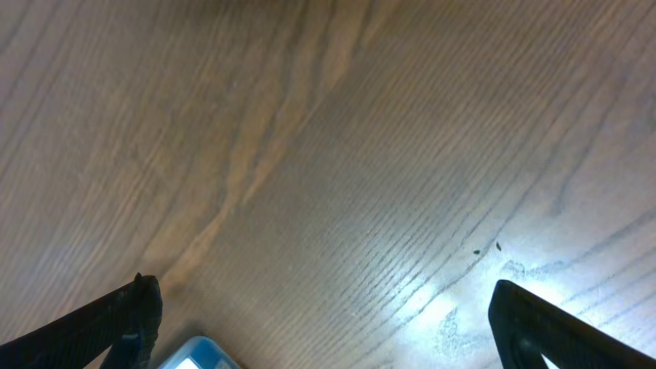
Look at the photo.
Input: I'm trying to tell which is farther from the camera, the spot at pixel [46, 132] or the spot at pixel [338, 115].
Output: spot at pixel [46, 132]
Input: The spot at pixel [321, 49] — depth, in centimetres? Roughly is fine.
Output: 23
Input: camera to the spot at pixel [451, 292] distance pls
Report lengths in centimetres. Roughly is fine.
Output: 25
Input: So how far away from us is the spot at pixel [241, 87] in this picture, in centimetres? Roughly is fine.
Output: 25
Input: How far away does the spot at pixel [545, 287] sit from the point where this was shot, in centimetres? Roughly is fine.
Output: 24
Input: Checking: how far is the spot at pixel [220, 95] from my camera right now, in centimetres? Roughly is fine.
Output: 25
